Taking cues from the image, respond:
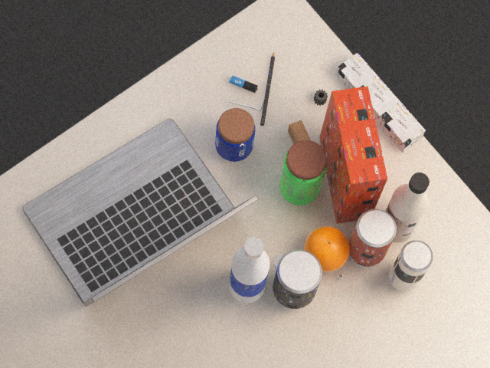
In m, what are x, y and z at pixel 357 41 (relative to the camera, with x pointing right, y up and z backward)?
(0.291, 0.368, -3.465)

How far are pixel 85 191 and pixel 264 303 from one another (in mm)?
362

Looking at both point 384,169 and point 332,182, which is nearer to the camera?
point 384,169

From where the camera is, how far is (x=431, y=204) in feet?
7.666

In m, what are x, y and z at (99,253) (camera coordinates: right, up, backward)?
(-0.246, -0.117, -2.266)

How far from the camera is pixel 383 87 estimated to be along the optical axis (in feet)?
7.762

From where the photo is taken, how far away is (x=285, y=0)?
2455 mm

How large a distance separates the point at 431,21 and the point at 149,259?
4.891 feet

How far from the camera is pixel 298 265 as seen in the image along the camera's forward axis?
7.133ft

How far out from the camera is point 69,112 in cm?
336.2

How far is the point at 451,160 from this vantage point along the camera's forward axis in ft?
11.044

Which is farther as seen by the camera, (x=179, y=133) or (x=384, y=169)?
(x=179, y=133)

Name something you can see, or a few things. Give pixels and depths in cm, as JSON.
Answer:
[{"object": "box", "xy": [382, 103], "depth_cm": 235.6}]

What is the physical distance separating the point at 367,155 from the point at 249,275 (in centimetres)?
26.8

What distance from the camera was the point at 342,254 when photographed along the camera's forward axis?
2.236 m

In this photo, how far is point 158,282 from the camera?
7.439 feet

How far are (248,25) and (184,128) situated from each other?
9.13 inches

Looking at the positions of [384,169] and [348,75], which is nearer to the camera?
[384,169]
